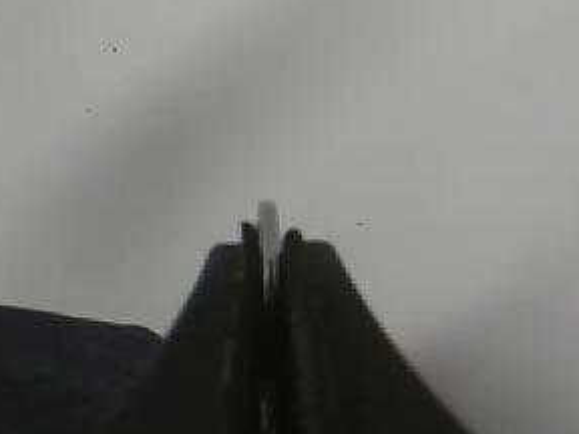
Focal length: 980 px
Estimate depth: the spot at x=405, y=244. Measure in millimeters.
318 millimeters.

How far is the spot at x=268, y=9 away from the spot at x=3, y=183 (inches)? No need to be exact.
5 inches.

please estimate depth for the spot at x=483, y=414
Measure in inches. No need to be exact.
11 inches.

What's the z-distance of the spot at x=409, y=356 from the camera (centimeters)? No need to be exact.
30 centimeters.

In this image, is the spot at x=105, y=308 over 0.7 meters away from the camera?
Nope.

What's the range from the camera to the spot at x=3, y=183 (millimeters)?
389 millimeters.

